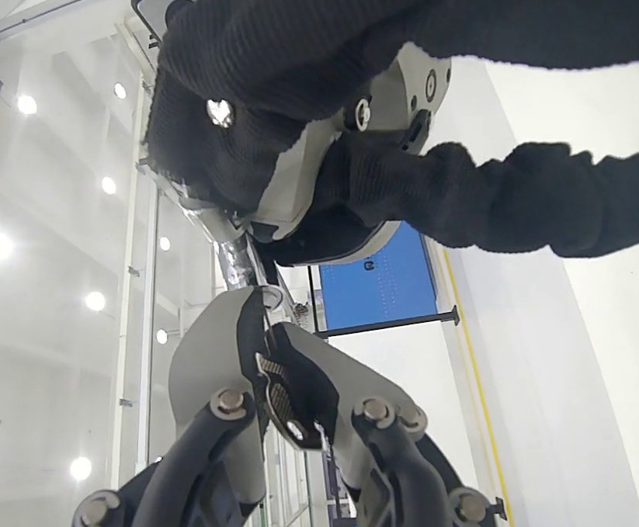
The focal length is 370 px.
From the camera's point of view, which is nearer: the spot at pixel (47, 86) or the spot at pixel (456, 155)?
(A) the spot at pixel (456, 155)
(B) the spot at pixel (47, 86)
A
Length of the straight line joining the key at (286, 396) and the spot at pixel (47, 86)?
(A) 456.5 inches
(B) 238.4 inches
B
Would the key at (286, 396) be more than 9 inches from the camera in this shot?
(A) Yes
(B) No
B
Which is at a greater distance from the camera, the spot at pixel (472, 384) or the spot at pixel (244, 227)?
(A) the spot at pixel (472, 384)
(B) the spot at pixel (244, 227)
A
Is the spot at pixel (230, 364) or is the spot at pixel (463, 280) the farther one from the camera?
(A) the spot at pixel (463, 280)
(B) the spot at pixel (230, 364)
A
